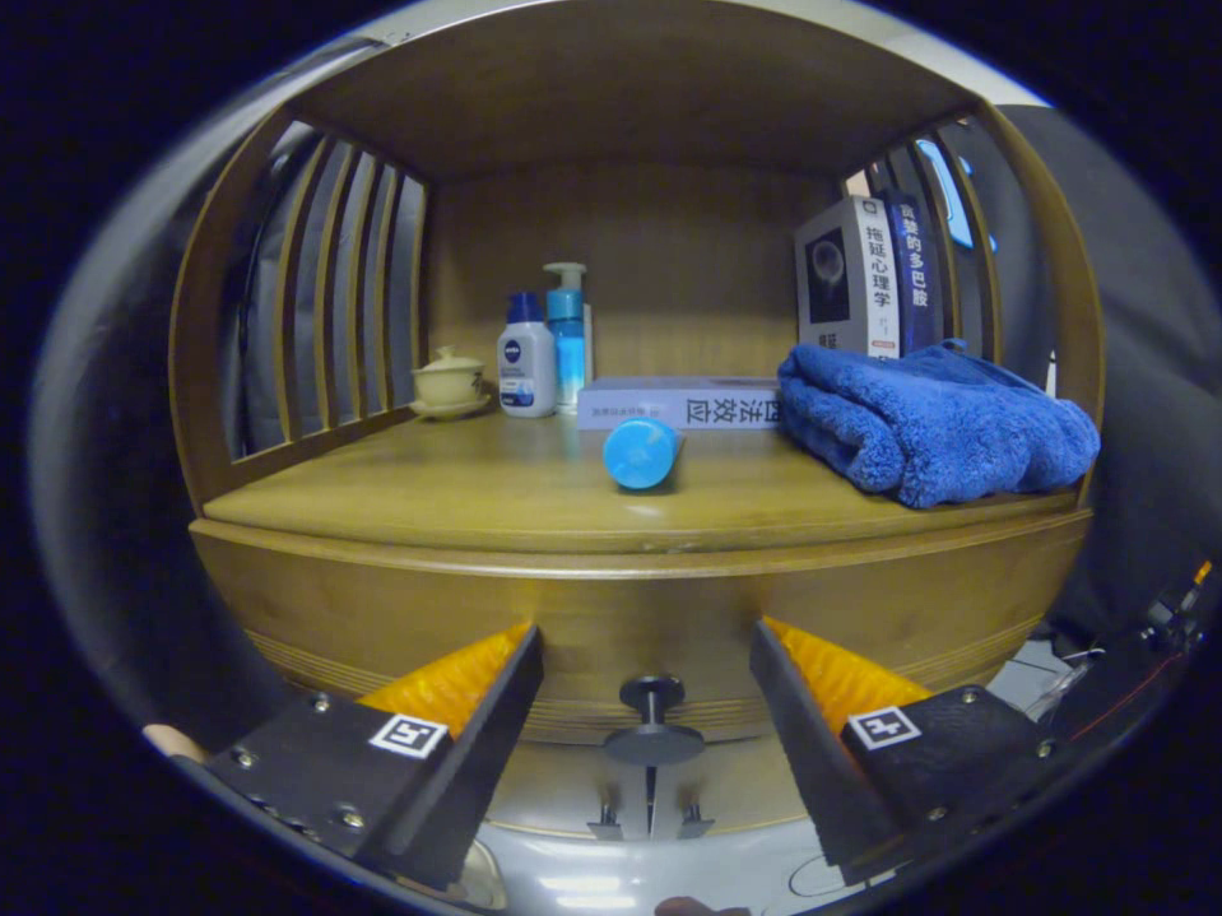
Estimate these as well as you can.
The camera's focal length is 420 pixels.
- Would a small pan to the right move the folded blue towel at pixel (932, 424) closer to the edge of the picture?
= no
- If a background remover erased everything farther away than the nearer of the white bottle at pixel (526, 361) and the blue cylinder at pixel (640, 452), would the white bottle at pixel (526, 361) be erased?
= yes
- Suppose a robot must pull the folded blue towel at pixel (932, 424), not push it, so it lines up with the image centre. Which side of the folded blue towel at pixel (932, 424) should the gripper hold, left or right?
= left
